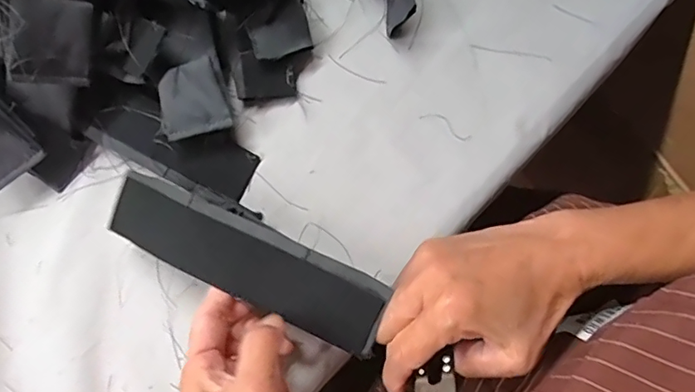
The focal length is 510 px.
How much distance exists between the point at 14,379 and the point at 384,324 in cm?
25.5

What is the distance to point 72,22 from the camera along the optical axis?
0.32m

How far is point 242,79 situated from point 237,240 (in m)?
0.13

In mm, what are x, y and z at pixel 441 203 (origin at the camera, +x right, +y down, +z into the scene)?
(67, 6, 369)

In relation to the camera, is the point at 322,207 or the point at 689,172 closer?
the point at 322,207

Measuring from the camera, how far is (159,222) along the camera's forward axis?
32.1 centimetres

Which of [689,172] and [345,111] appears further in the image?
[689,172]

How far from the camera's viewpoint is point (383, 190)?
0.37 m

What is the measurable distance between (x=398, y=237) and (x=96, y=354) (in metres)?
0.22

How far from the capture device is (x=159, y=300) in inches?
13.75

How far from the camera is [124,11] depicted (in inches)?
13.46

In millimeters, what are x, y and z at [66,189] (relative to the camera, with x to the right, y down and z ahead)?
(-203, -4, 367)

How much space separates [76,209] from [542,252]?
1.022ft

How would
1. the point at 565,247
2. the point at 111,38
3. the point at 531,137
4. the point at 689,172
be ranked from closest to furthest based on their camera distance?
the point at 565,247, the point at 111,38, the point at 531,137, the point at 689,172

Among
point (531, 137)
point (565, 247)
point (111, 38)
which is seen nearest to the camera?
point (565, 247)

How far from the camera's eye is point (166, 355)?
0.34 m

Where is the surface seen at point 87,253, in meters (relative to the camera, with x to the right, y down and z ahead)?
(-0.182, 0.040, 0.355)

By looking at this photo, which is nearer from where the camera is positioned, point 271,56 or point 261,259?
point 261,259

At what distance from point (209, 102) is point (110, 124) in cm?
7.5

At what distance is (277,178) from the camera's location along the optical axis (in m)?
0.37

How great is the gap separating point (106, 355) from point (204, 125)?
0.17 metres

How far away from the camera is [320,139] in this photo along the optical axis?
0.38 m

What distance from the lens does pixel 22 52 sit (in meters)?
0.30
